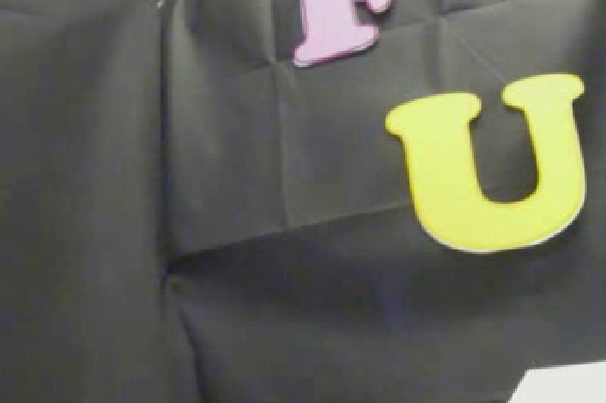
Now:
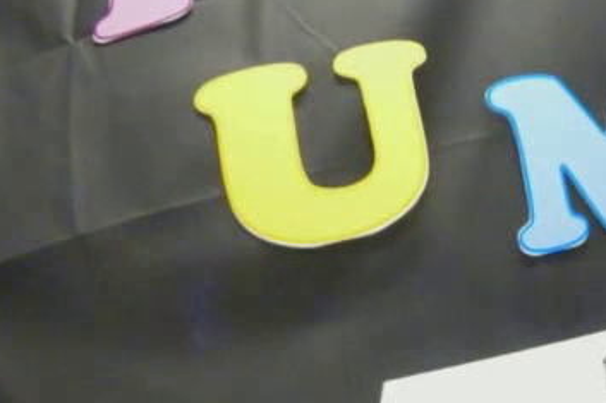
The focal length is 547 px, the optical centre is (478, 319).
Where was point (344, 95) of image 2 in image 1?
[512, 121]
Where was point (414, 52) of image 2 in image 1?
[573, 84]
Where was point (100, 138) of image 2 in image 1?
[305, 151]
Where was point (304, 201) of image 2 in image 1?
[478, 213]
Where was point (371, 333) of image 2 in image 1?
[529, 330]
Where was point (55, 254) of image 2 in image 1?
[265, 245]
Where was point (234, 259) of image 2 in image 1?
[419, 258]
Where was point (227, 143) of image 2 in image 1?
[413, 160]
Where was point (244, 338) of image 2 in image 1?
[420, 325]
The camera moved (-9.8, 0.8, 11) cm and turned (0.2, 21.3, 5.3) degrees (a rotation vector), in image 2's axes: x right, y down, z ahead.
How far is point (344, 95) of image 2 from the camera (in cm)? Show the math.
In image 1: (512, 121)
Lens distortion: too large to triangulate
Depth: about 76.0 cm
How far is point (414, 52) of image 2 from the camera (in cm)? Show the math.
In image 1: (573, 84)
Lens distortion: too large to triangulate
Depth: about 77.4 cm
